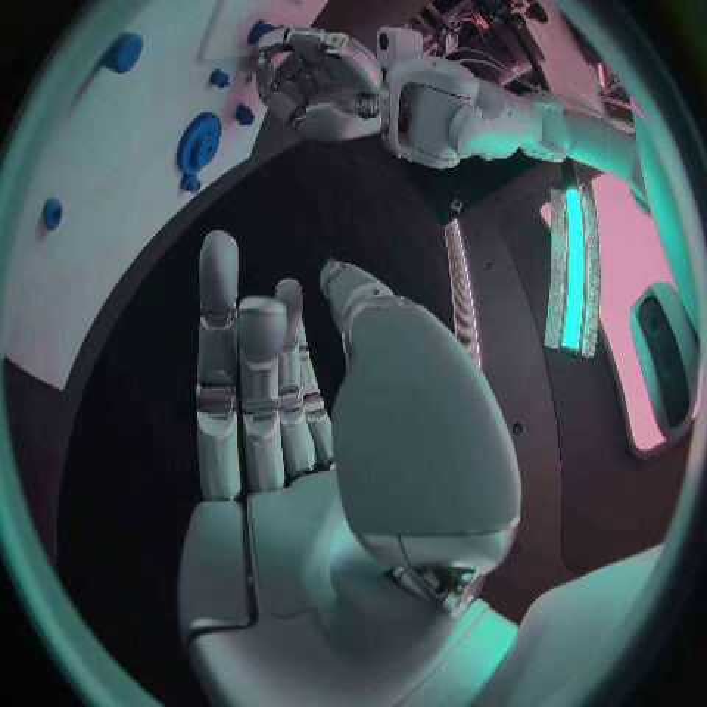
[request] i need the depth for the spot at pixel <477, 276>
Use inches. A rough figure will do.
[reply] 70 inches.
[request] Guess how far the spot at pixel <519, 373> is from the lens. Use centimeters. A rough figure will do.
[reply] 120 centimeters.
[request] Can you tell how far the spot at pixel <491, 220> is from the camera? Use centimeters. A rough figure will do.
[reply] 174 centimeters.
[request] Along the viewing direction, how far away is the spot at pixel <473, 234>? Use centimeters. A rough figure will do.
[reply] 195 centimeters.
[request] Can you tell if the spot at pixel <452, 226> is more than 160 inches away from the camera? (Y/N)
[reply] N.
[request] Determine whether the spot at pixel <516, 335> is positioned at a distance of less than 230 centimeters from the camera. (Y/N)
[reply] Y.
